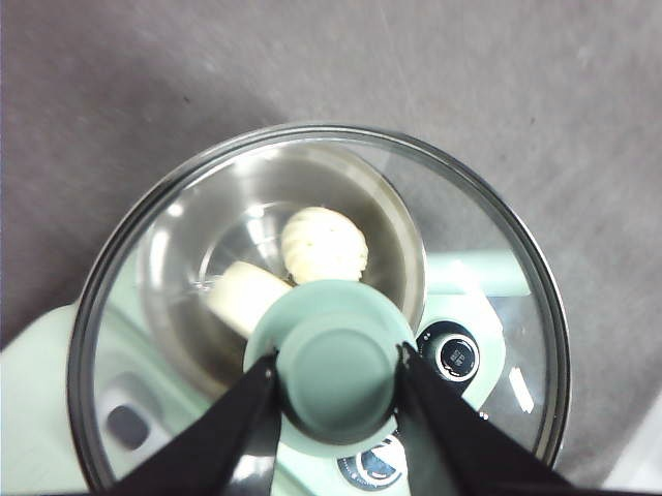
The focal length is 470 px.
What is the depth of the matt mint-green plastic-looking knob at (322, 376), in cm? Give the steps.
Physical size ≈ 4.2 cm
Opposite edges: (307, 452), (342, 281)
Size in pixels = sqrt((342 - 307)^2 + (452 - 281)^2) = 175 px
Depth = focal length * physical size / size in pixels = 470 * 4.2 / 175 = 11.3 cm
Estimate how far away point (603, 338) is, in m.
0.424
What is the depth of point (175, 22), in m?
0.428
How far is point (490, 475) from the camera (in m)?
0.069
